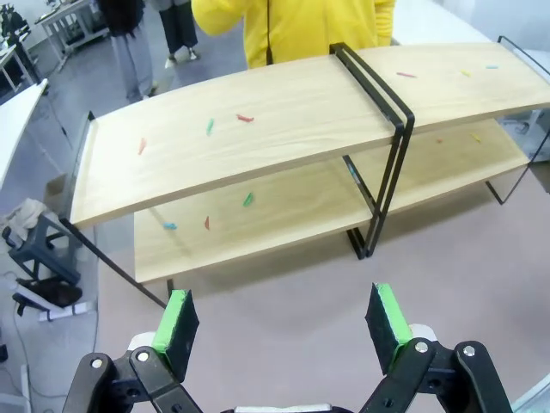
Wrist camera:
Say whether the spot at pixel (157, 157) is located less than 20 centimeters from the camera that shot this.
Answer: No.
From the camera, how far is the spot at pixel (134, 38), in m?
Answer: I'd say 2.086 meters.
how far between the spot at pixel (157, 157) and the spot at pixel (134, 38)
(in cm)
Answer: Around 241.8 centimeters, point to point.
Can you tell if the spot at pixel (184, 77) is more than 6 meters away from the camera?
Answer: No.
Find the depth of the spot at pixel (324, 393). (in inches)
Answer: Maybe 19.1 inches.
